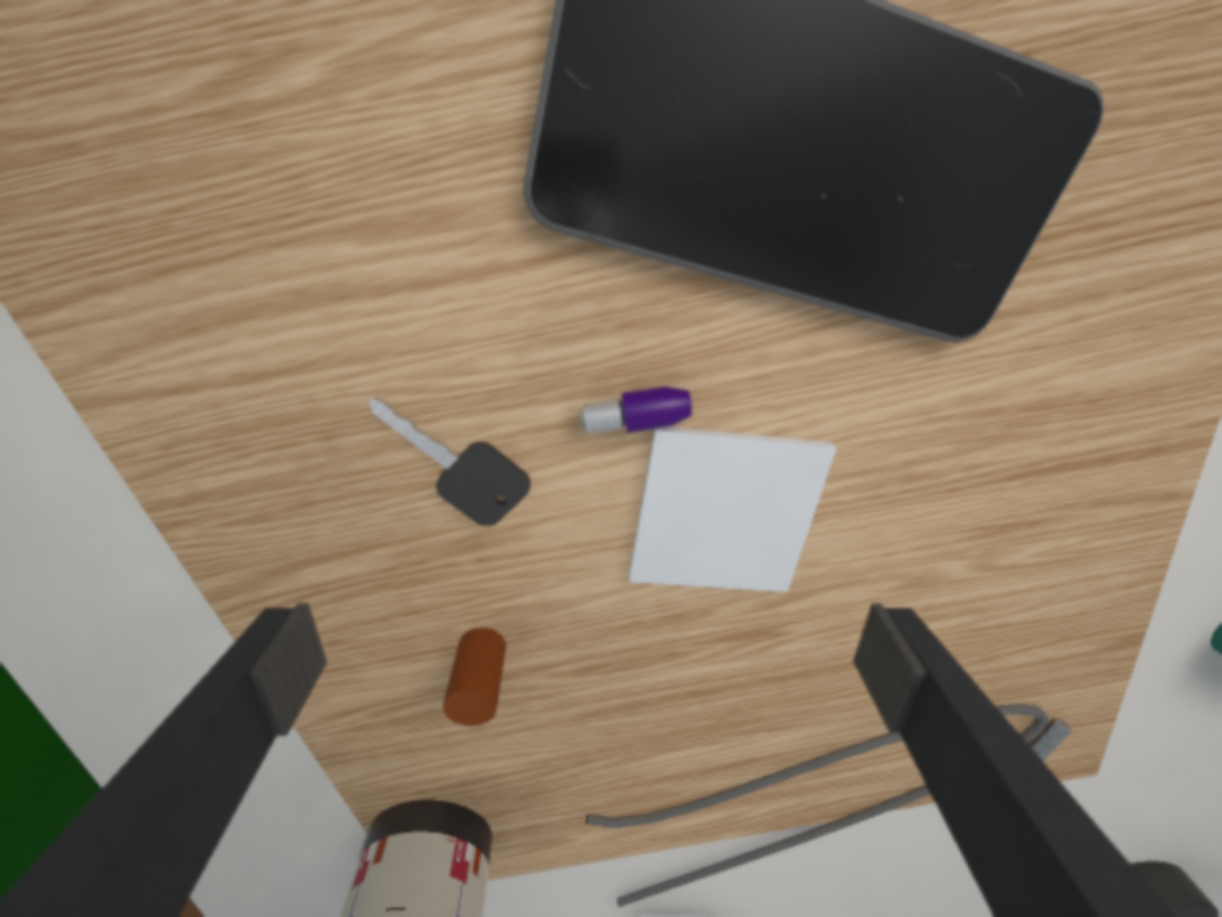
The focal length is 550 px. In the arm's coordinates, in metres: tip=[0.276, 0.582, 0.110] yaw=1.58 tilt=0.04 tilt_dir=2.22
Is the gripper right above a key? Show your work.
Key: at (466, 470)
Spot straight below the gripper: (585, 437)
Offset right in the picture ≈ -0.040 m
Offset up in the picture ≈ -0.011 m
Picture right, in the arm's axes = (cos(yaw), sin(yaw)) = (cos(1.58), sin(1.58)) = (-0.009, 1.000)
Picture up, in the arm's axes = (-sin(yaw), cos(yaw)) = (-1.000, -0.009)
Move = offset right × picture right + offset up × picture up = -0.040 × (-0.009, 1.000) + (-0.011) × (-1.000, -0.009) = (0.011, -0.040) m
Target = tip + move = (0.276, 0.582) + (0.011, -0.040) = (0.287, 0.542) m
Length of the move = √(0.011² + (-0.040)²) = 0.041 m
Lined up (within 0.02 m)? 0.041 ≥ 0.02, so no
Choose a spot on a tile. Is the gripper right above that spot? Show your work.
Tile: at (726, 509)
Spot straight below the gripper: (585, 437)
Offset right in the picture ≈ 0.050 m
Offset up in the picture ≈ -0.026 m
Picture right, in the arm's axes = (cos(yaw), sin(yaw)) = (cos(1.58), sin(1.58)) = (-0.009, 1.000)
Picture up, in the arm's axes = (-sin(yaw), cos(yaw)) = (-1.000, -0.009)
Move = offset right × picture right + offset up × picture up = 0.050 × (-0.009, 1.000) + (-0.026) × (-1.000, -0.009) = (0.026, 0.050) m
Target = tip + move = (0.276, 0.582) + (0.026, 0.050) = (0.302, 0.632) m
Length of the move = √(0.026² + 0.050²) = 0.056 m
Lined up (within 0.02 m)? 0.056 ≥ 0.02, so no
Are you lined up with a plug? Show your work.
Plug: at (638, 411)
Spot straight below the gripper: (585, 437)
Offset right in the picture ≈ 0.016 m
Offset up in the picture ≈ 0.015 m
Picture right, in the arm's axes = (cos(yaw), sin(yaw)) = (cos(1.58), sin(1.58)) = (-0.009, 1.000)
Picture up, in the arm's axes = (-sin(yaw), cos(yaw)) = (-1.000, -0.009)
Move = offset right × picture right + offset up × picture up = 0.016 × (-0.009, 1.000) + 0.015 × (-1.000, -0.009) = (-0.015, 0.016) m
Target = tip + move = (0.276, 0.582) + (-0.015, 0.016) = (0.261, 0.598) m
Length of the move = √((-0.015)² + 0.016²) = 0.022 m
Lined up (within 0.02 m)? 0.022 ≥ 0.02, so no
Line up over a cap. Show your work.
Cap: at (476, 677)
Spot straight below the gripper: (585, 437)
Offset right in the picture ≈ -0.040 m
Offset up in the picture ≈ -0.083 m
Picture right, in the arm's axes = (cos(yaw), sin(yaw)) = (cos(1.58), sin(1.58)) = (-0.009, 1.000)
Picture up, in the arm's axes = (-sin(yaw), cos(yaw)) = (-1.000, -0.009)
Move = offset right × picture right + offset up × picture up = -0.040 × (-0.009, 1.000) + (-0.083) × (-1.000, -0.009) = (0.083, -0.039) m
Target = tip + move = (0.276, 0.582) + (0.083, -0.039) = (0.359, 0.543) m
Length of the move = √(0.083² + (-0.039)²) = 0.092 m
Already lined up (within 0.02 m)? 0.092 ≥ 0.02, so no
